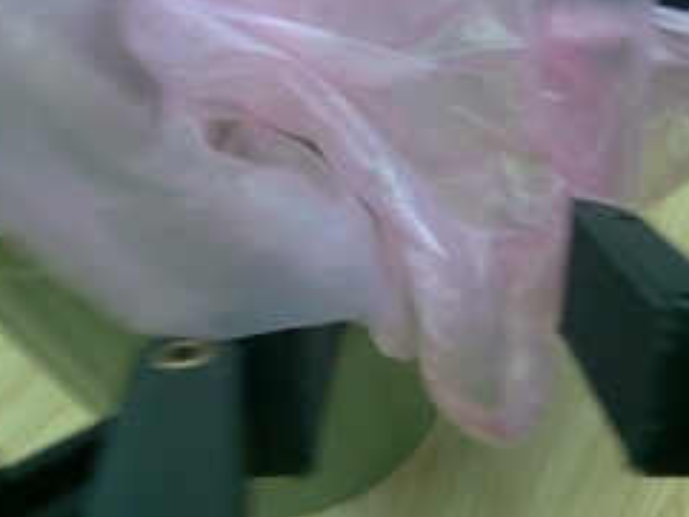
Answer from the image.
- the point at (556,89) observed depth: 107 mm
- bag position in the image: (370,158)
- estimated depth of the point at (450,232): 99 mm
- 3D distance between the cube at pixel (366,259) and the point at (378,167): no cube in this image
